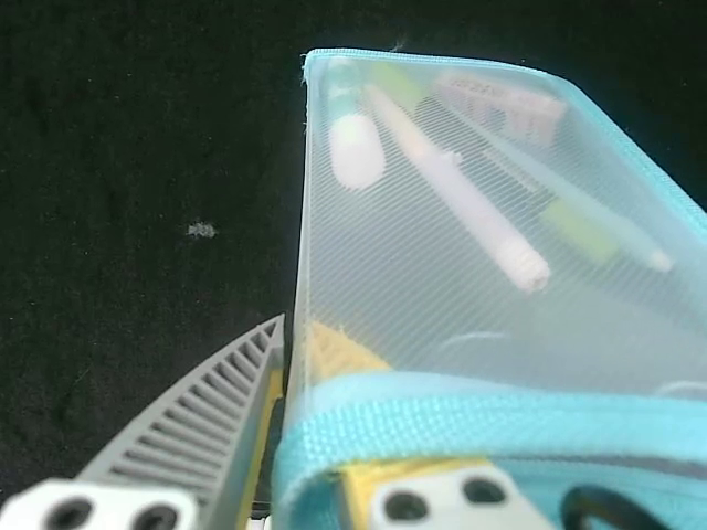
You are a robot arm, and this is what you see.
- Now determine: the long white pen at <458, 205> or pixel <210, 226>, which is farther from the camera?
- Pixel <210, 226>.
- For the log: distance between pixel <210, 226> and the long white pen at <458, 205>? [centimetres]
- 12.5 cm.
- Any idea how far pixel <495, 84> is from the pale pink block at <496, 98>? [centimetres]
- 0.7 cm.
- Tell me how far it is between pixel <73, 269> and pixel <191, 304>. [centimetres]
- 6.2 cm.
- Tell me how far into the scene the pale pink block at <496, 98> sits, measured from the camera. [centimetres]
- 23.3 cm.
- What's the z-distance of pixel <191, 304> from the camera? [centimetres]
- 26.1 cm.
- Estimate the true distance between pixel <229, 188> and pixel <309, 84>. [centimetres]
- 6.6 cm.
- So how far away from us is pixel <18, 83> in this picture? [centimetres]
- 24.9 cm.
